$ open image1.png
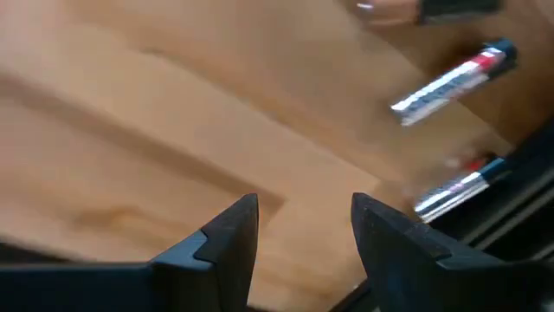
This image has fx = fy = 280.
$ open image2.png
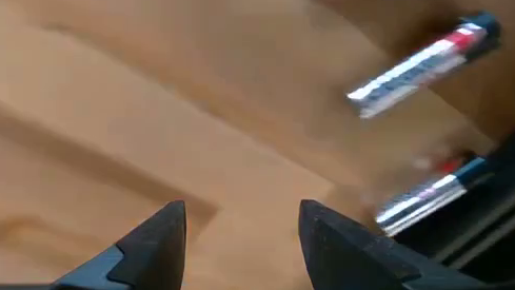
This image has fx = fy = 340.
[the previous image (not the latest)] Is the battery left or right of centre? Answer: right
